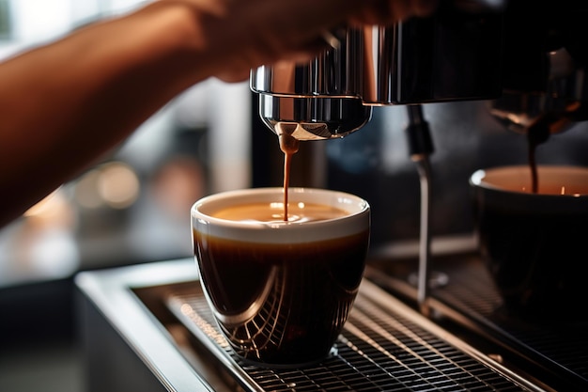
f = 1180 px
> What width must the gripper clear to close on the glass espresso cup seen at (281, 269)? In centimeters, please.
around 7.9 cm
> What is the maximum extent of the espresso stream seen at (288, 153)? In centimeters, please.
around 3.8 cm
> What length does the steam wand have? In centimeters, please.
around 11.1 cm
